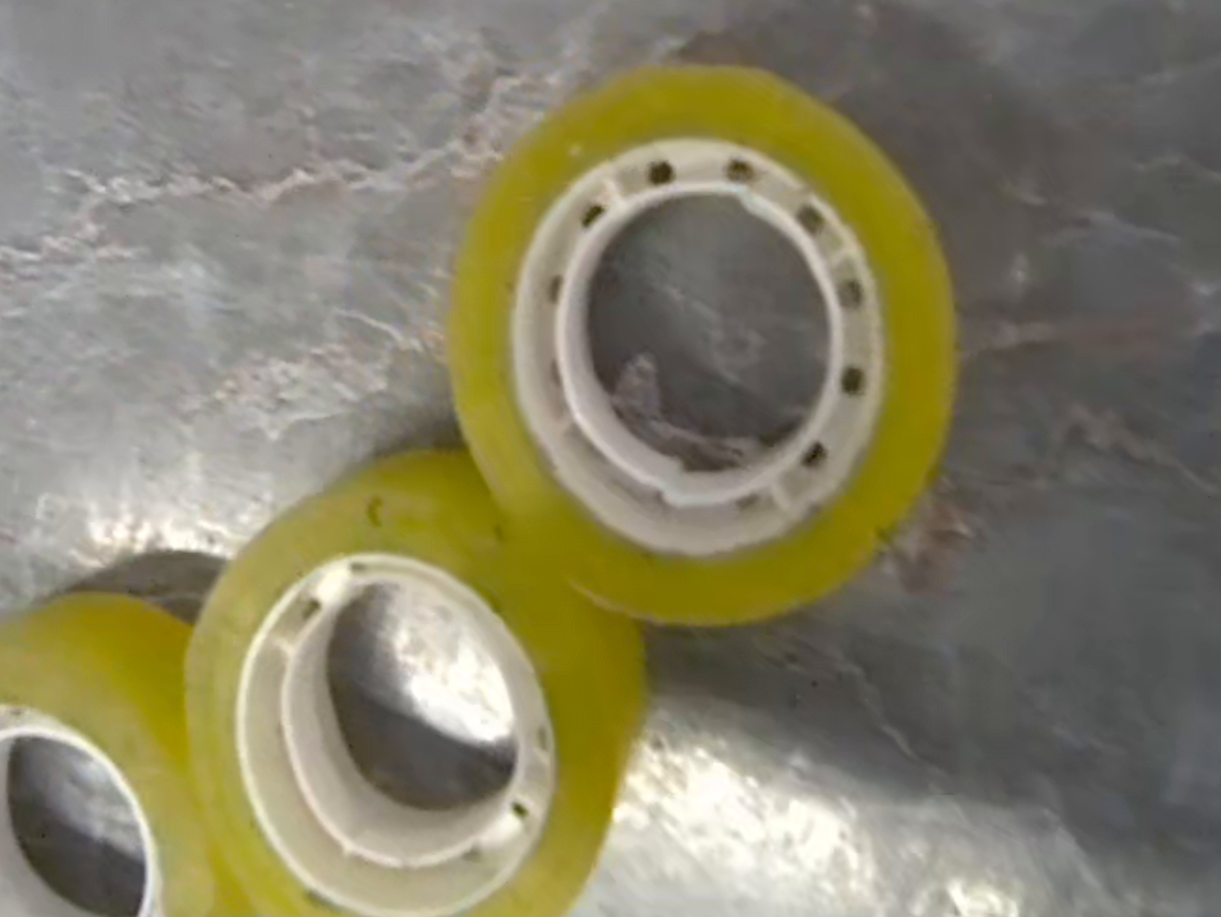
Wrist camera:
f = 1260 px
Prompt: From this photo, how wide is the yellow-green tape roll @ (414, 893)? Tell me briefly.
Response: 4.7 centimeters wide.

